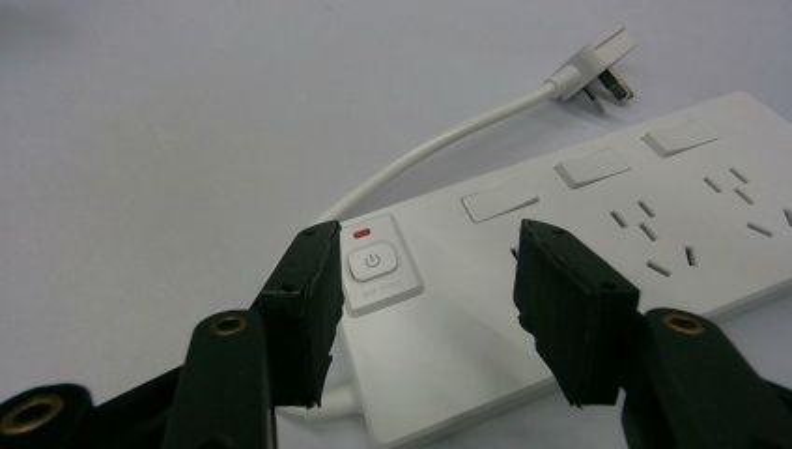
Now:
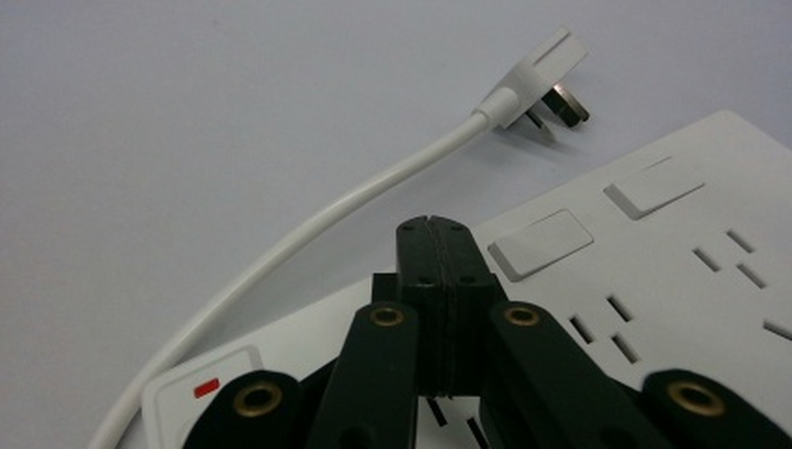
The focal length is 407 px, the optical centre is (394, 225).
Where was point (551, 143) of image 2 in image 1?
[601, 113]
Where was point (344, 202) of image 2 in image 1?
[449, 134]
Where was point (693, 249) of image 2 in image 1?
[704, 178]
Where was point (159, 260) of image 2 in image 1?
[300, 172]
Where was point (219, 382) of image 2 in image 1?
[370, 231]
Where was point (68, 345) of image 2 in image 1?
[239, 220]
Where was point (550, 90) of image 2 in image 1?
[605, 70]
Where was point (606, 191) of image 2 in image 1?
[643, 138]
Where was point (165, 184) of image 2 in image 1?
[299, 121]
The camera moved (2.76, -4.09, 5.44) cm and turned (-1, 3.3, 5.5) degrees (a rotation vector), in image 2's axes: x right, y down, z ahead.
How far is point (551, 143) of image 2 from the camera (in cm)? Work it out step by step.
Match in image 1: (601, 113)
Lens distortion: small
Corrected for the turn = (601, 113) rotated by (1, -3.3, -5.5) degrees = (562, 91)
Disparity in y = 91 - 143 = -52 px
Pixels from centre = 91 - 225 = -134 px
Depth = (focal length * move down - pixels from centre * move ahead) / disparity = (407 * (-4.09) - (-134) * 5.44) / (-52) = (-1664.63 - (-728.96)) / (-52) = -935.67 / (-52) = 18.0 cm
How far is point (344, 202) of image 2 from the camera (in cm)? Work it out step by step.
Match in image 1: (449, 134)
Lens distortion: small
Corrected for the turn = (449, 134) rotated by (1, -3.3, -5.5) degrees = (416, 123)
Disparity in y = 123 - 202 = -79 px
Pixels from centre = 123 - 225 = -102 px
Depth = (focal length * move down - pixels from centre * move ahead) / disparity = (407 * (-4.09) - (-102) * 5.44) / (-79) = (-1664.63 - (-554.88)) / (-79) = -1109.75 / (-79) = 14.0 cm
